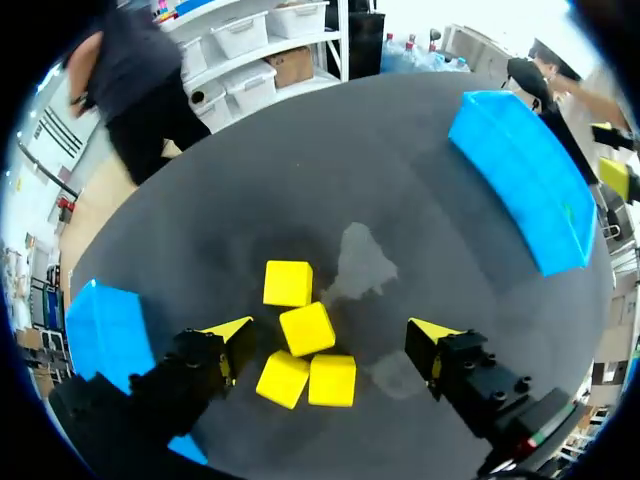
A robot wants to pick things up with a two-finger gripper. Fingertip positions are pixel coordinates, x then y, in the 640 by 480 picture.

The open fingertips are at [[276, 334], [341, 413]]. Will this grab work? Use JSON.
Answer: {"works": false, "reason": "slips"}

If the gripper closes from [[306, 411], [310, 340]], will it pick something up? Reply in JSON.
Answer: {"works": false, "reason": "blocked"}

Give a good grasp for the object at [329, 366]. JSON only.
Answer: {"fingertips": [[257, 367], [363, 380]]}

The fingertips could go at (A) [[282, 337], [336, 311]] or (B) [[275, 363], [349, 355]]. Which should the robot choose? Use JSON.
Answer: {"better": "A", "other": "slips"}

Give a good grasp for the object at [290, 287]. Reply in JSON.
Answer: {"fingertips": [[262, 317], [335, 293]]}

